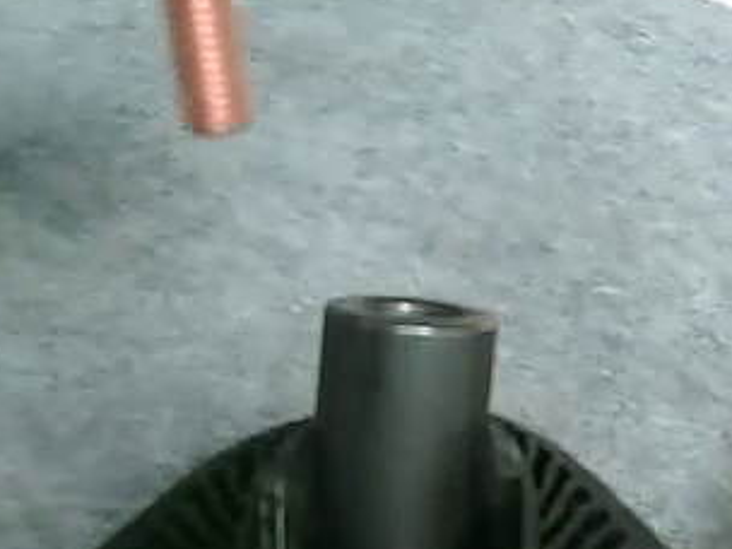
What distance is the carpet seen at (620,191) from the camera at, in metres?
0.348 metres
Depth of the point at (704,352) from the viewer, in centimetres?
29.5 centimetres
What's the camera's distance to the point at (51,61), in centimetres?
36.6 centimetres
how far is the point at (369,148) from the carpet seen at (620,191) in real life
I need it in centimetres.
8.3 centimetres
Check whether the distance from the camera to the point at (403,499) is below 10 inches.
Yes
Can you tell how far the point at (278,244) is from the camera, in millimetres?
310 millimetres
